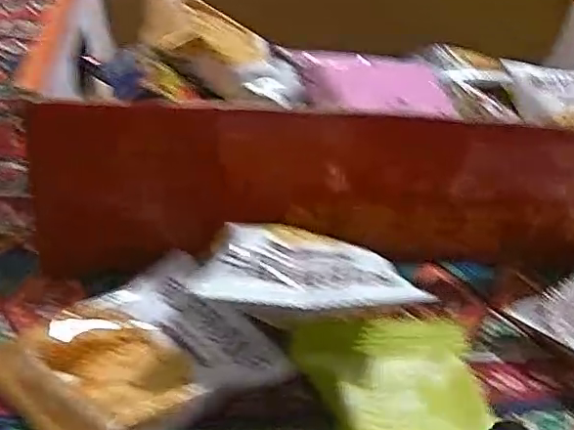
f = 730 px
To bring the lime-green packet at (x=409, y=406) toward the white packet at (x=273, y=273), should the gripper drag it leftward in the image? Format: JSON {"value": "yes"}
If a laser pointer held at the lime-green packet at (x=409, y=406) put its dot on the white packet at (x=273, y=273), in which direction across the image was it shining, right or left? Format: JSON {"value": "left"}
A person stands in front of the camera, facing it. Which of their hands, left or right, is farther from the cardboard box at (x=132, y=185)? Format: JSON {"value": "left"}
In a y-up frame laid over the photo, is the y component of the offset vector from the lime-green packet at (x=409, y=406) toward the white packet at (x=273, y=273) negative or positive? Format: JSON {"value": "positive"}
